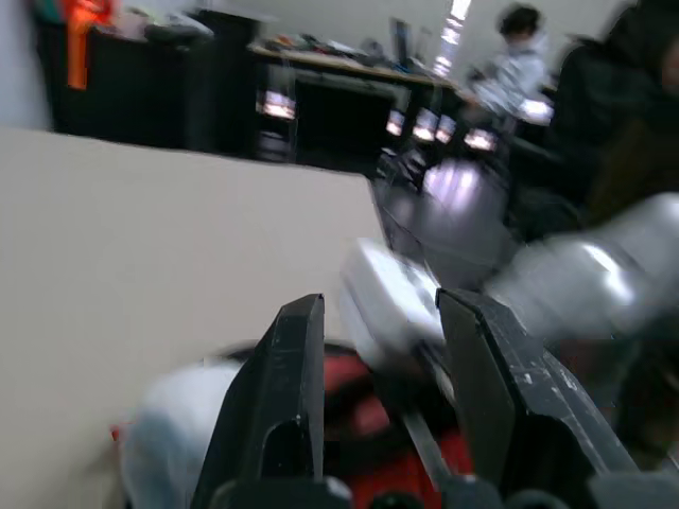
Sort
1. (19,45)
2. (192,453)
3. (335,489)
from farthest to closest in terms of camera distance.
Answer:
(19,45), (192,453), (335,489)

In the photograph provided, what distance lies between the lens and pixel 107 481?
19.2 centimetres

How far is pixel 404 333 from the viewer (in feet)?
0.42

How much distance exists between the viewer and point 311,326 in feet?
0.26

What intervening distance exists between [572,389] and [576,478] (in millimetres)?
13

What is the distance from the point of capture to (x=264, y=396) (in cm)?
6.2

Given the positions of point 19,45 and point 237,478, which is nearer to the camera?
point 237,478

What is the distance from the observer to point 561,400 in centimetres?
6.1

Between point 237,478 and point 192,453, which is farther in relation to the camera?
point 192,453

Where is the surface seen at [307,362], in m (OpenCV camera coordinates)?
(-0.005, 0.018, 0.069)

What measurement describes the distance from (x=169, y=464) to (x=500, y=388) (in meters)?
0.14

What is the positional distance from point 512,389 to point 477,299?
0.03 meters

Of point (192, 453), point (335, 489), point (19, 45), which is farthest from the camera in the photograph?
point (19, 45)

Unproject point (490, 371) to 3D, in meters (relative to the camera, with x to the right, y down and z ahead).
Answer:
(0.025, 0.019, 0.069)

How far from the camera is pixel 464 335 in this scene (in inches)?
3.28

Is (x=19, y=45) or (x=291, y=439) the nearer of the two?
(x=291, y=439)

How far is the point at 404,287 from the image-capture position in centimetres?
14.0

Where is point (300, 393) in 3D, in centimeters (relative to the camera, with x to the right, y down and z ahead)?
(-0.6, 2.1, 6.2)

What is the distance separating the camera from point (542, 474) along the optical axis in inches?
2.41

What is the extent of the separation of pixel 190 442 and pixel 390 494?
0.399 feet

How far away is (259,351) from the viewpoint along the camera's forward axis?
0.07 meters

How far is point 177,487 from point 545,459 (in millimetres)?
142
